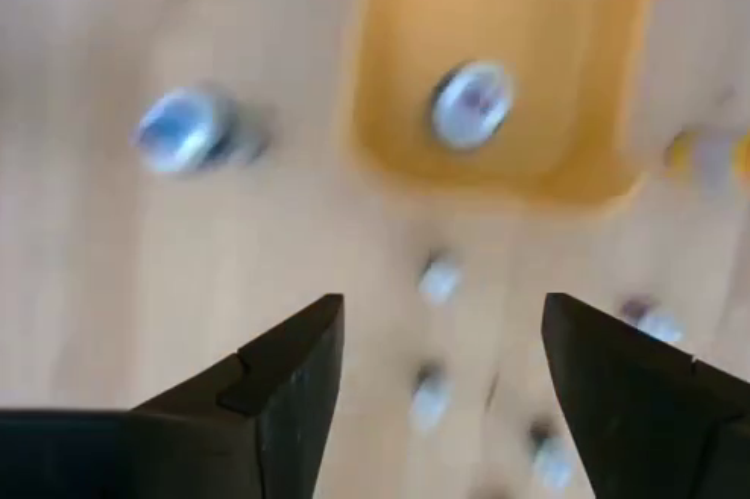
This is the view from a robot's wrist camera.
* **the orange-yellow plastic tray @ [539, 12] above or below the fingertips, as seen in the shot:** above
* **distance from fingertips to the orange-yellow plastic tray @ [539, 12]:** 10 in
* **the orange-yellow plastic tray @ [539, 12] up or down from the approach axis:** up
